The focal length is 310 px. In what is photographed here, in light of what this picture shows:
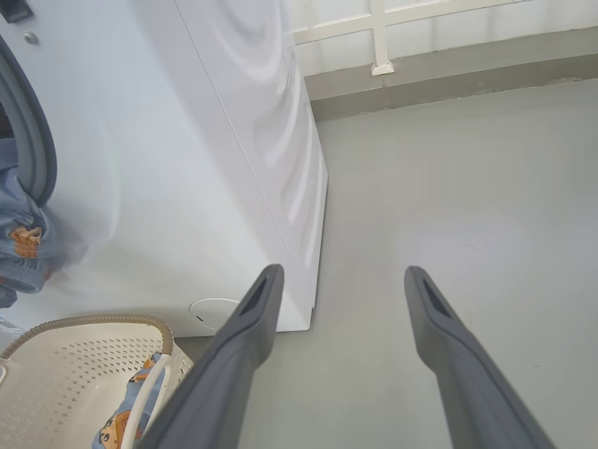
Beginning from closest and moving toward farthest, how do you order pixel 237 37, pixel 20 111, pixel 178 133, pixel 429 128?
pixel 178 133, pixel 20 111, pixel 237 37, pixel 429 128

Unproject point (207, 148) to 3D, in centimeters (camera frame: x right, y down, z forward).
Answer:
(-7.4, -6.2, 26.4)

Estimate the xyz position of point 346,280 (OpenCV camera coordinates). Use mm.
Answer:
(84, 100, 541)

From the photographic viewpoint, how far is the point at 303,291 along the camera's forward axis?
0.45 m

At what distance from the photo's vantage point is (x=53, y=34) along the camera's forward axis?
233mm

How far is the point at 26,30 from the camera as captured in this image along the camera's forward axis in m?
0.23

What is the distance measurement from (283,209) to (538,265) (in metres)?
0.42

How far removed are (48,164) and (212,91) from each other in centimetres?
18.2

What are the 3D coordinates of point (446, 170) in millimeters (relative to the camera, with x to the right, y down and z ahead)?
(340, -127, 689)

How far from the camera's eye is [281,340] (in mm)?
491

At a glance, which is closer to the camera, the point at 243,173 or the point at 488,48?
the point at 243,173

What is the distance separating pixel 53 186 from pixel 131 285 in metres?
0.14

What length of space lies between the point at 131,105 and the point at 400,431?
17.11 inches

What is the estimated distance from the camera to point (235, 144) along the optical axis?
11.97 inches

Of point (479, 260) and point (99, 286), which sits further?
point (479, 260)

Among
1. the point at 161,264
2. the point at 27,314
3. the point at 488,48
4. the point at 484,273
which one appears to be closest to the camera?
the point at 161,264

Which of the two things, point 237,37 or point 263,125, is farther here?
point 263,125

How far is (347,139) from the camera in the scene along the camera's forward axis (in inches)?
36.33

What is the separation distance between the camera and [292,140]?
49.4 centimetres

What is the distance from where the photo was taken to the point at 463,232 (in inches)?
21.38

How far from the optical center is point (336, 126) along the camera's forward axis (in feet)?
3.27

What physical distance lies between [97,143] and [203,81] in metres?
0.11

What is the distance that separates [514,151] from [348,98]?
51.7 cm
